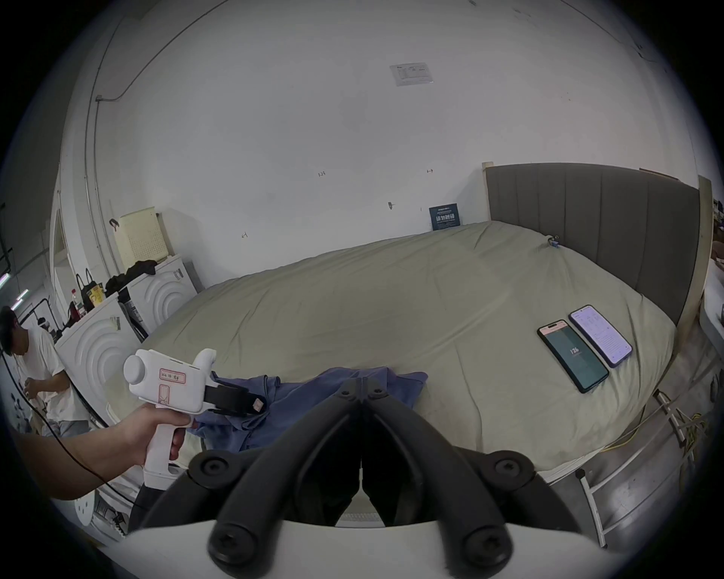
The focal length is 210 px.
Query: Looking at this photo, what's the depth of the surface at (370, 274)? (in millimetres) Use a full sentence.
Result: The surface at (370, 274) has a depth from the camera of 752 millimetres.
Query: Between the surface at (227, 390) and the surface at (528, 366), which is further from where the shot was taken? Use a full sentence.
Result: For the surface at (528, 366) versus the surface at (227, 390), the deeper object is the surface at (528, 366).
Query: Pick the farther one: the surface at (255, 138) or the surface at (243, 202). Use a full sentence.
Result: When the surface at (255, 138) and the surface at (243, 202) are compared by camera distance, the farther is the surface at (243, 202).
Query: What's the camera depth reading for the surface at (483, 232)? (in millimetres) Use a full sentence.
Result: The surface at (483, 232) sits 837 millimetres from the camera.
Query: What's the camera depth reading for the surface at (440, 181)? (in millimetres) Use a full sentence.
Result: Relative to the camera, the surface at (440, 181) sits at a depth of 1093 millimetres.
